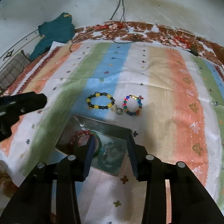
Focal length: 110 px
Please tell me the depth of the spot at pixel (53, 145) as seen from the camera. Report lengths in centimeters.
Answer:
approximately 24.7 cm
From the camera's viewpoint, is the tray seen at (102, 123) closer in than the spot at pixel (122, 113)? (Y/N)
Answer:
Y
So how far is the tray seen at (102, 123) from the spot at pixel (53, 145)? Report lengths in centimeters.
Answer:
approximately 16.0 cm
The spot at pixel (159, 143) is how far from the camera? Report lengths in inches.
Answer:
approximately 9.0 in
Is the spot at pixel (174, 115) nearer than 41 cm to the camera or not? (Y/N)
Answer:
Y
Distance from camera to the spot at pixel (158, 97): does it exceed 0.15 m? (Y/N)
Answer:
Y
